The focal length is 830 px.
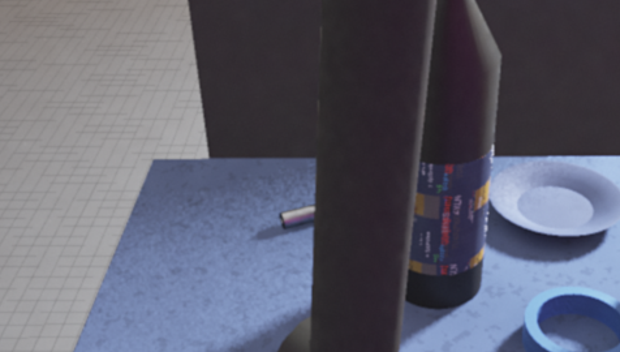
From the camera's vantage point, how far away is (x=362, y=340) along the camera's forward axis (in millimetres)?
495

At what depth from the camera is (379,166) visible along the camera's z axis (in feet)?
1.44

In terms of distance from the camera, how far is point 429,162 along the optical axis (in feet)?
2.22

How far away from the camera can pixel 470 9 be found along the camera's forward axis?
0.64 metres

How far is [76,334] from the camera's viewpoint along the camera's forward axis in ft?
5.60

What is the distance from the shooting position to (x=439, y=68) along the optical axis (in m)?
0.64

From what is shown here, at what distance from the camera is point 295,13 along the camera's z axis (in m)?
1.26

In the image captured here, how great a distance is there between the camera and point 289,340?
0.55m
